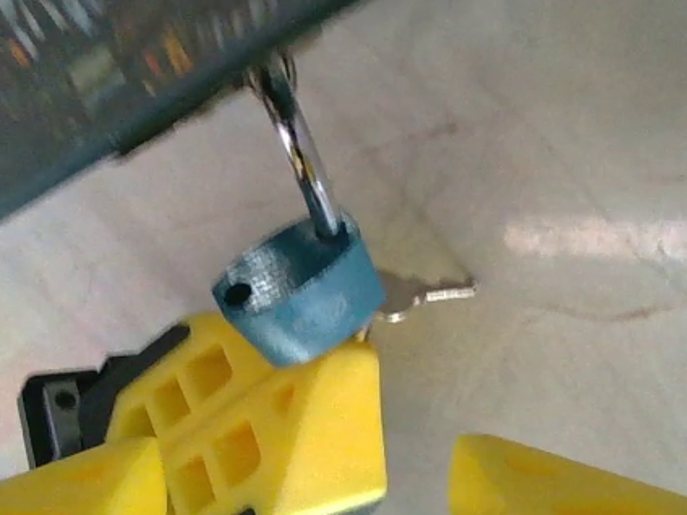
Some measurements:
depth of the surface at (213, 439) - 13.0 centimetres
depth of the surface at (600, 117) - 11.6 centimetres
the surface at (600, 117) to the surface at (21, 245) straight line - 23.0 centimetres
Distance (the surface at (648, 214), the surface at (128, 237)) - 15.9 centimetres
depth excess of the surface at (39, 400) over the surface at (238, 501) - 5.5 centimetres
